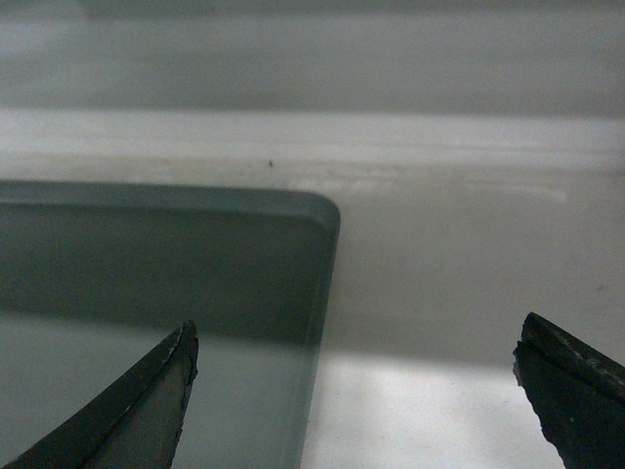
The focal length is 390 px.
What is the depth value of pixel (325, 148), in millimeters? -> I'd estimate 363 mm.
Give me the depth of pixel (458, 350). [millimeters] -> Roughly 209 mm.
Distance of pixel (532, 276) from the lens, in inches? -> It's about 9.9 in away.
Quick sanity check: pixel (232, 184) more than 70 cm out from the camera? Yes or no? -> No.
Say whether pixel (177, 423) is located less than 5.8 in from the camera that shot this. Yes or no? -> Yes.
